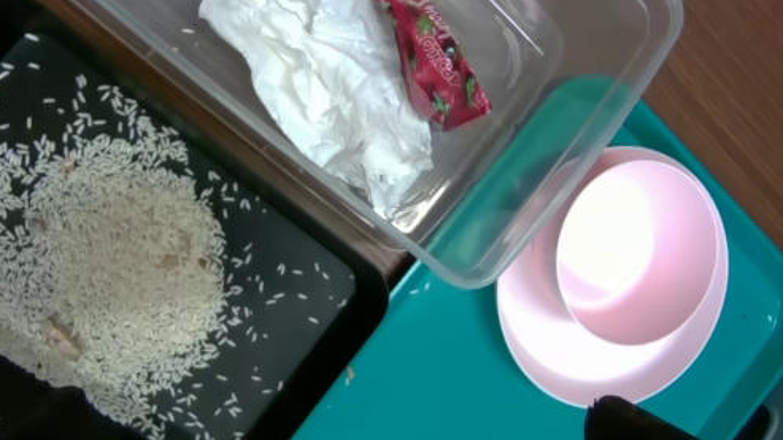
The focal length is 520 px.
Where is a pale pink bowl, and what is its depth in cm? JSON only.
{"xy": [637, 234], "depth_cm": 37.7}
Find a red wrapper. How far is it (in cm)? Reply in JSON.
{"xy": [447, 96], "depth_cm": 28.9}
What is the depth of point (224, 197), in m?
0.319
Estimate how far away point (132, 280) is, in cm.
31.2
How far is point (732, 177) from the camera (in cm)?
40.1
